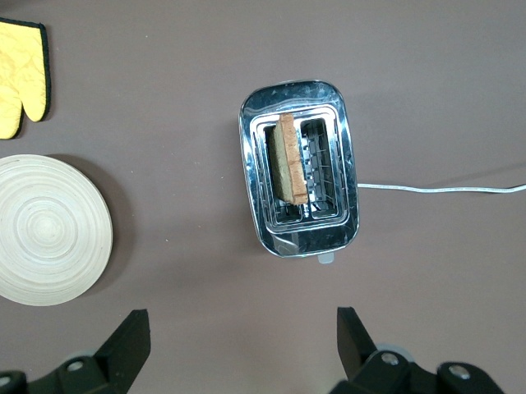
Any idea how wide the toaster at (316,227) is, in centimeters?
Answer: 15.6cm
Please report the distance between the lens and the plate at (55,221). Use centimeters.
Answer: 62.1cm
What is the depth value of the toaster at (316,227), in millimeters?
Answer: 450mm
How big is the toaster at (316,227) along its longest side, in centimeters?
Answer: 24.6cm
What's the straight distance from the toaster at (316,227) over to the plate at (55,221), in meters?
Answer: 0.516m
